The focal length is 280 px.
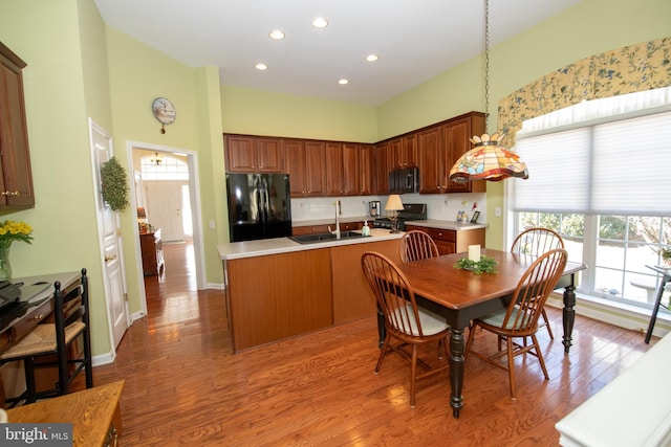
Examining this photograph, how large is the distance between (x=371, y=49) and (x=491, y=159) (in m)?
2.58

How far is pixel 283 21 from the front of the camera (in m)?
3.01

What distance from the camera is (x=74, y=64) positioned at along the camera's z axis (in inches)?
87.5

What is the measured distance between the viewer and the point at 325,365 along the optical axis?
233cm

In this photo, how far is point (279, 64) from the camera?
397cm

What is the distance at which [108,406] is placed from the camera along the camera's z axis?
130cm

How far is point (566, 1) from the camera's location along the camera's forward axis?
2789 mm

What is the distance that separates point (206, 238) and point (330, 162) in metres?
2.49

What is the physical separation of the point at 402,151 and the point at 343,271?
279 centimetres

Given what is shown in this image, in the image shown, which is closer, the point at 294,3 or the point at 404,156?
the point at 294,3

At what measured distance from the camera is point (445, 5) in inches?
110

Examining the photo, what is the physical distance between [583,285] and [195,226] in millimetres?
5024

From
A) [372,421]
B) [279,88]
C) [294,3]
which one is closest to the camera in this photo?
[372,421]

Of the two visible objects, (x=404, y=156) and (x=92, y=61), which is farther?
(x=404, y=156)

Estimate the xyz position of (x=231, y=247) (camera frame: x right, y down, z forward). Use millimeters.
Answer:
(-1042, 241, 2840)

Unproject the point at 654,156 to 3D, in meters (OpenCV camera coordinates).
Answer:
(2.85, -0.60, 2.54)

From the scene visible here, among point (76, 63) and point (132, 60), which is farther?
point (132, 60)

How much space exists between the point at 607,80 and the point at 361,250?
2.80m

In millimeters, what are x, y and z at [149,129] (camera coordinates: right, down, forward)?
(-2288, -1160, 3496)

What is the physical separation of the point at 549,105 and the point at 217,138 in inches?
162

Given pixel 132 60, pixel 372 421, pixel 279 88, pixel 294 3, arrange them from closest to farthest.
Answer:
pixel 372 421
pixel 294 3
pixel 132 60
pixel 279 88

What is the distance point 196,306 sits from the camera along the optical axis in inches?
146

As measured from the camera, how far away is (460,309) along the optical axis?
1.64m
